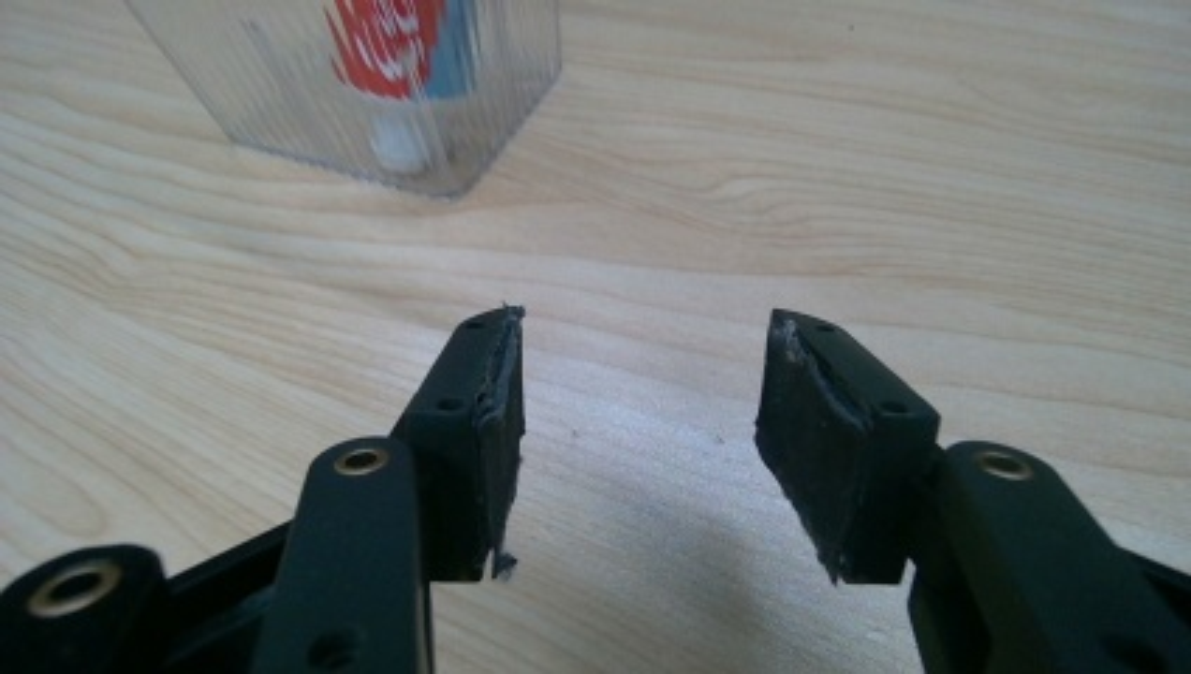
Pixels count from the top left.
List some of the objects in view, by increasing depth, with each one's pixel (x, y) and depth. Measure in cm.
1. red and blue bottle: [414, 57]; 15.5 cm
2. clear plastic container: [419, 96]; 16.3 cm

